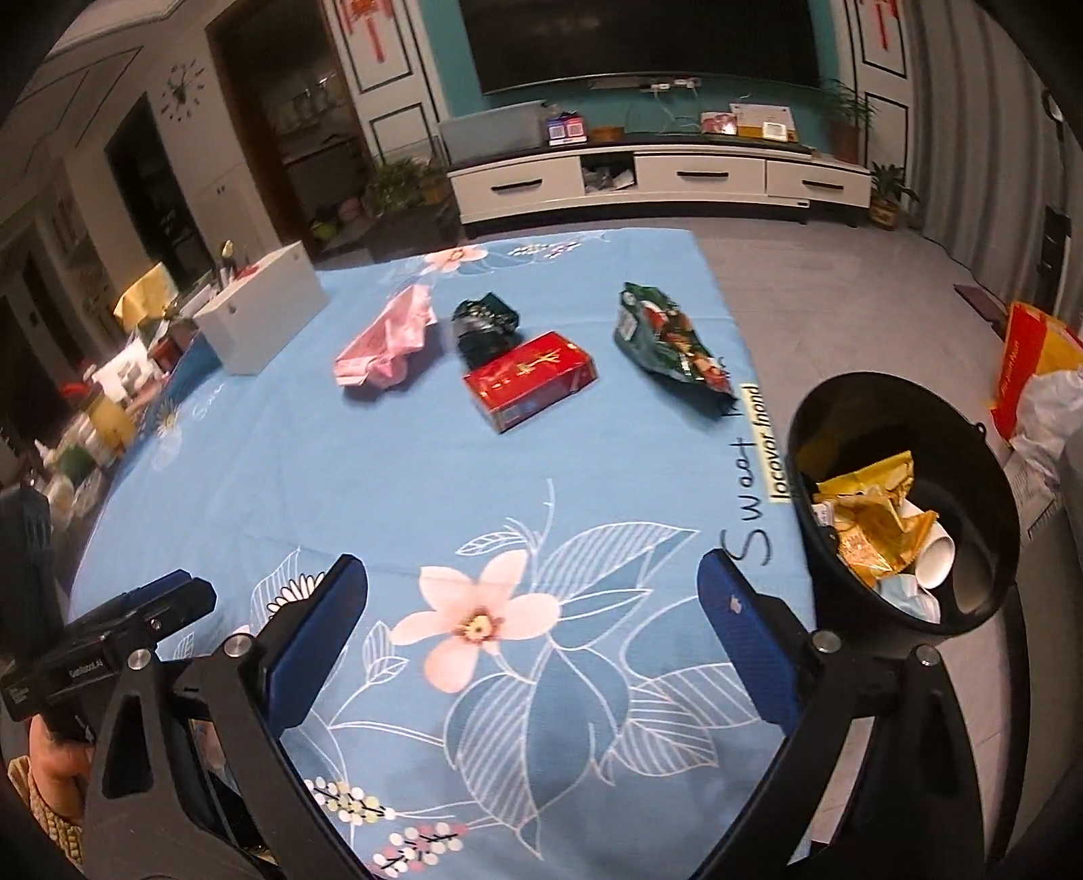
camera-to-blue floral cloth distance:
177 millimetres
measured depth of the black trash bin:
289 millimetres
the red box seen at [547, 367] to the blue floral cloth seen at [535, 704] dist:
231 millimetres
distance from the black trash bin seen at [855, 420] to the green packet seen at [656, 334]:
206 millimetres
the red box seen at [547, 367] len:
90 millimetres
